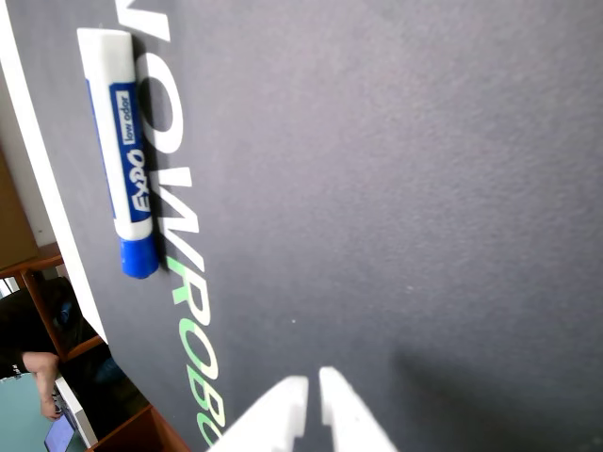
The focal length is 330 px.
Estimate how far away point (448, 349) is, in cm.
8.3
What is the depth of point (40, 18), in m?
0.19
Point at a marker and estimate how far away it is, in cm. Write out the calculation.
Location: (122, 155)
Edge pixels: (103, 28), (144, 278)
Span in pixels = √((144 − 103)² + (278 − 28)²) = 253 px
Physical span ≈ 11.7 cm
Distance = focal length × physical span / span in pixels = 330 × 11.7 / 253 = 15.3 cm
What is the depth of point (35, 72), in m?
0.22
